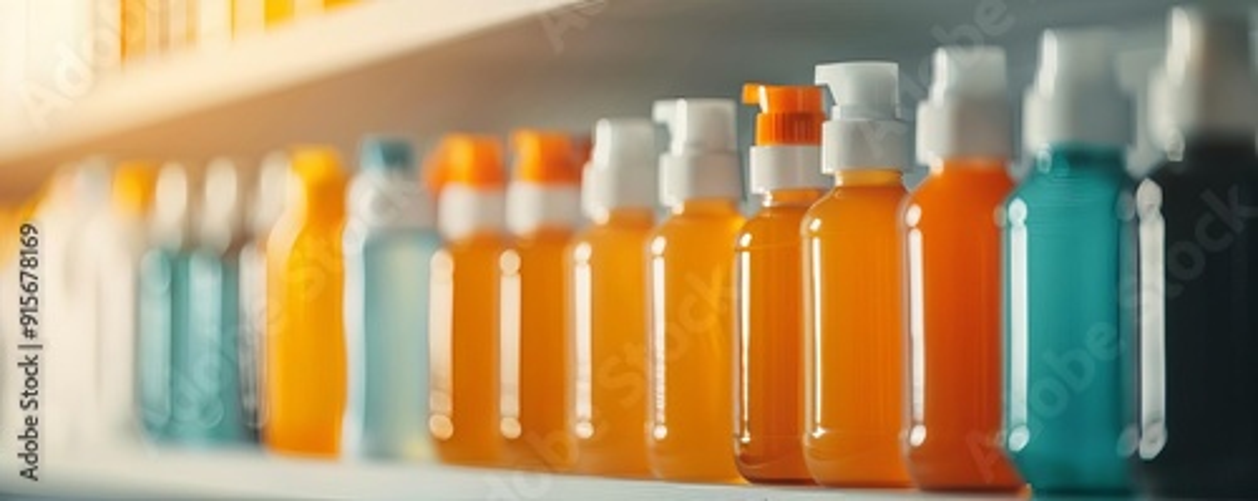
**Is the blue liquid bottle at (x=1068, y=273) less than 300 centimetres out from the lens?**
yep

